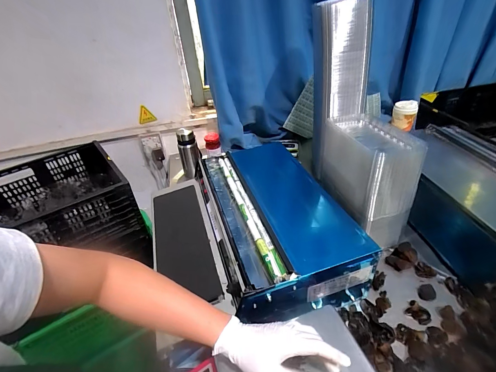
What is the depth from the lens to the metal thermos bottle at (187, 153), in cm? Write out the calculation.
Edges: (180, 128), (193, 178)
True size across the view ≈ 19.8 cm
Size in pixels = √((193 - 180)² + (178 - 128)²) = 52 px
Focal length ≈ 270 px
Distance from the camera = focal length × true size / size in pixels = 270 × 19.8 / 52 = 102.8 cm
